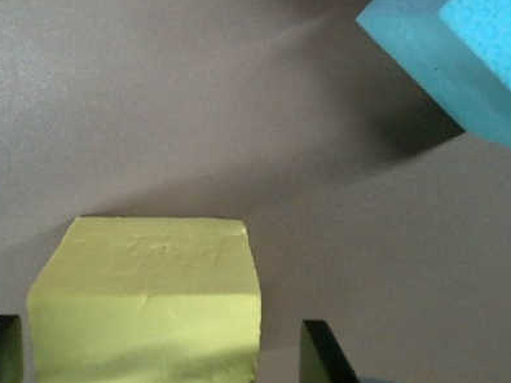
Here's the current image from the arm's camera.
The camera's distance to the yellow block at (144, 304) comes out to 13 centimetres.
From the hand's current position, the light blue block at (497, 35) is to the right.
The in-plane displacement between the gripper axis and the yellow block at (144, 304) amounts to 0 centimetres left and 3 centimetres up.
